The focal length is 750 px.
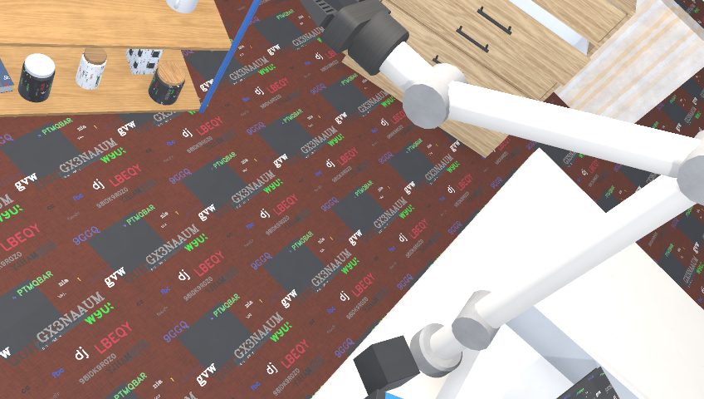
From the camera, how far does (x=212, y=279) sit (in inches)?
78.23

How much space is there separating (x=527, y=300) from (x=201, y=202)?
1.341 m

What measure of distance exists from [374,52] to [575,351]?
61.3 cm

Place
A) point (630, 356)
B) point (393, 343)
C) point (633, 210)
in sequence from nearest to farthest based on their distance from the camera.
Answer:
point (633, 210), point (393, 343), point (630, 356)

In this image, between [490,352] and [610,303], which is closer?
[490,352]

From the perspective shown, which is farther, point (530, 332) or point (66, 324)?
point (66, 324)

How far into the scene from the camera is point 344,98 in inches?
102.76

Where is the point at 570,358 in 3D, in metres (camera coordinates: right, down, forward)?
(0.348, 0.253, 1.188)

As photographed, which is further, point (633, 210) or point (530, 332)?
point (530, 332)

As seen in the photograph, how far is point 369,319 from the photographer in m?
2.158

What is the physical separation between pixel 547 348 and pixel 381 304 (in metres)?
1.033

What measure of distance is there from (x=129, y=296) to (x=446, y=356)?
104.4cm

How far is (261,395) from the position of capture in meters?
1.879

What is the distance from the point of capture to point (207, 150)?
7.248 ft

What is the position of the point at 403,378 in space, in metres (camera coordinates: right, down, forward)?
(0.069, 0.240, 1.002)

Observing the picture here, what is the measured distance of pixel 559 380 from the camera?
3.955ft

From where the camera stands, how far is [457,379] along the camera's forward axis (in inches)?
41.57

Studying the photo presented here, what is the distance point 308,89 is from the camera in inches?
100.41

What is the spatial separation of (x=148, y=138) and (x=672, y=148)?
5.461ft

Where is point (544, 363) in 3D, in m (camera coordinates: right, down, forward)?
(0.311, 0.266, 1.209)

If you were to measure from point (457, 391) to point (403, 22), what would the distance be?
1766 mm

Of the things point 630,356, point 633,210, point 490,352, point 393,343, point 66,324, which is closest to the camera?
point 633,210

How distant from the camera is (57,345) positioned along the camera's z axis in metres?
1.711
